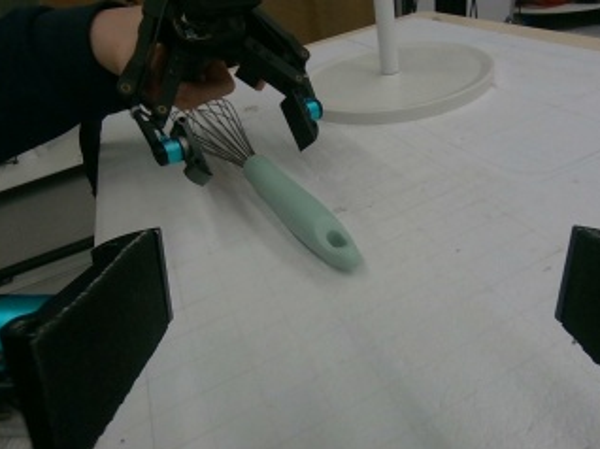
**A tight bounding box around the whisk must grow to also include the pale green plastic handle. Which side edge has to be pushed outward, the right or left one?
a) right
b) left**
a) right

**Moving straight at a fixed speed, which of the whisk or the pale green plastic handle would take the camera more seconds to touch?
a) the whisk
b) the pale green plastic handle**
a) the whisk

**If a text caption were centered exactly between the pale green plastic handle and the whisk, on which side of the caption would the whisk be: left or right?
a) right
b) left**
b) left

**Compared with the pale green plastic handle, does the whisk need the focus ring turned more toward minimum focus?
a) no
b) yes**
a) no

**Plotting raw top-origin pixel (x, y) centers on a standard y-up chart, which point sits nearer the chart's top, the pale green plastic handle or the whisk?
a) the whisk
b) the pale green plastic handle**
b) the pale green plastic handle

